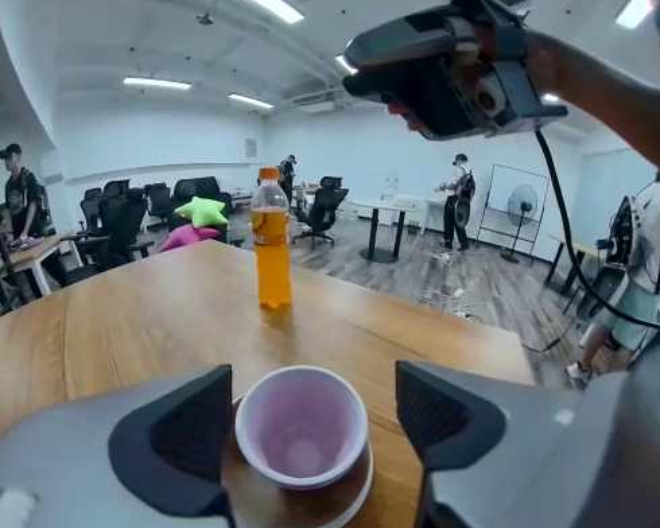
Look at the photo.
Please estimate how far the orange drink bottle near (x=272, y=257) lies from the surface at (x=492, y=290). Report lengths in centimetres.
278.4 centimetres
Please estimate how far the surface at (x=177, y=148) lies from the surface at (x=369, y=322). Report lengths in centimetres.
565.9 centimetres
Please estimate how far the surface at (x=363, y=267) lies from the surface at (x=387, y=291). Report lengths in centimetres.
58.0 centimetres
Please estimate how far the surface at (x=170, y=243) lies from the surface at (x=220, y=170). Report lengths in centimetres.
491.4 centimetres
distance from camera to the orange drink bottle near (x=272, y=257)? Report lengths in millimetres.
317 millimetres
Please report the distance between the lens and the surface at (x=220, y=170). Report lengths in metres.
4.814 metres
